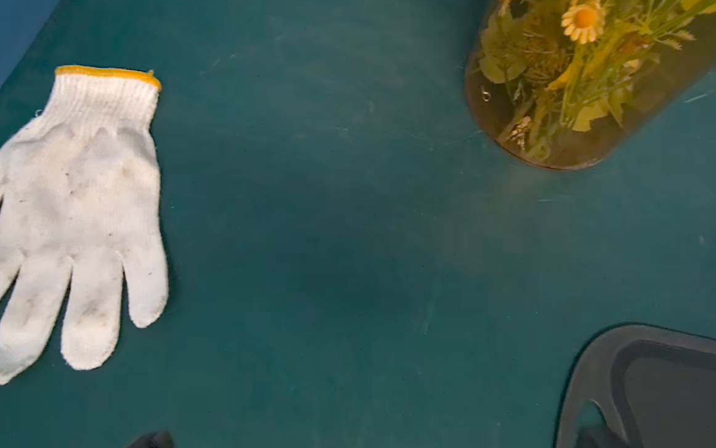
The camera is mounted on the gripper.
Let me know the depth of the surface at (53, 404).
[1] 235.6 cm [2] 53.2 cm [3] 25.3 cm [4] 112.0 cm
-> 3
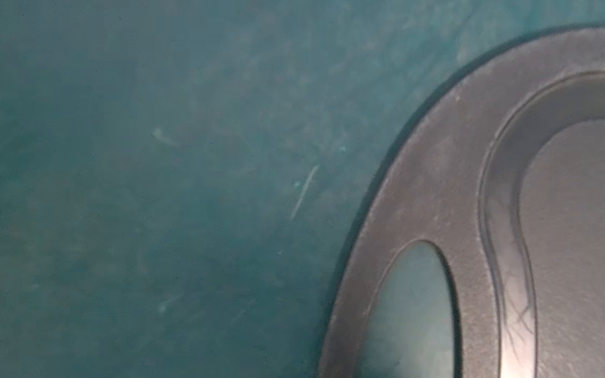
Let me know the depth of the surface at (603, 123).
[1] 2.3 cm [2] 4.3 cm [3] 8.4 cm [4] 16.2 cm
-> 3
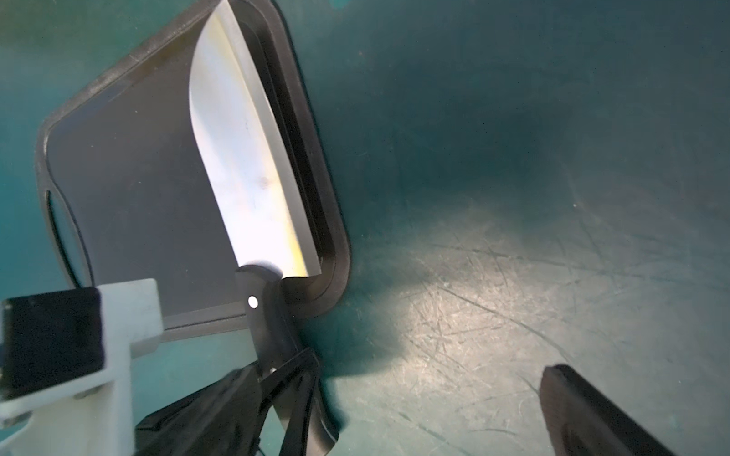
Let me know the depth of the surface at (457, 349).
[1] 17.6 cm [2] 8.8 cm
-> 1
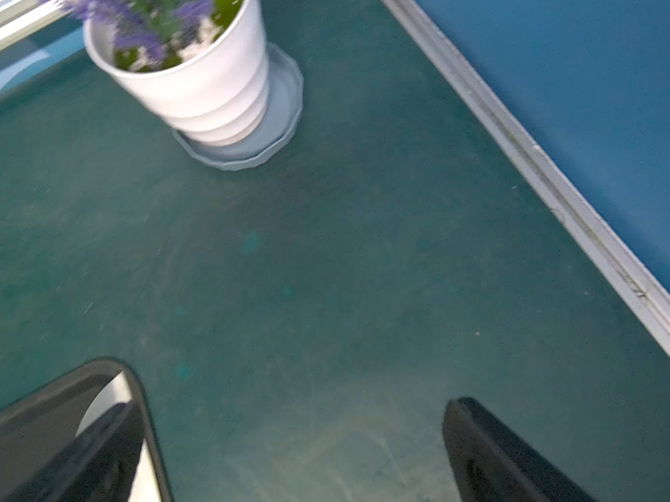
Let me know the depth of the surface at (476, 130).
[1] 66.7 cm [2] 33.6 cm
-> 2
